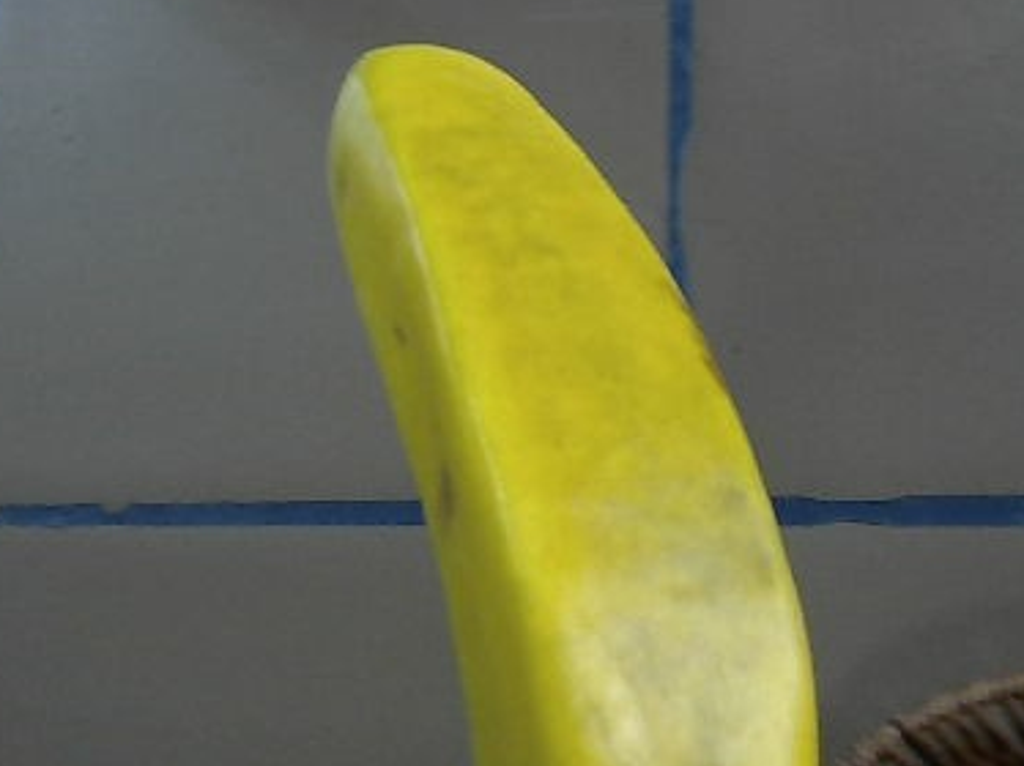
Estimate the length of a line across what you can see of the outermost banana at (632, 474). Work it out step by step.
Real span ≈ 3.6 cm
Edge pixels: (429, 523), (749, 447)
Apparent span = √((749 - 429)² + (523 - 447)²) = 329 px
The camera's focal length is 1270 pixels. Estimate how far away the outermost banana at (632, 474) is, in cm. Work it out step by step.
Depth = focal length · real span / apparent span = 1270 · 3.6 / 329 = 13.9 cm
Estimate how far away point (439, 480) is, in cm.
13.8
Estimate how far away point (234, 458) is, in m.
0.54
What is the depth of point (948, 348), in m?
0.42
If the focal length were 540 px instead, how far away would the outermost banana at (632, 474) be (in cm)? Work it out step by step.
Depth = focal length · real span / apparent span = 540 · 3.6 / 329 = 5.9 cm
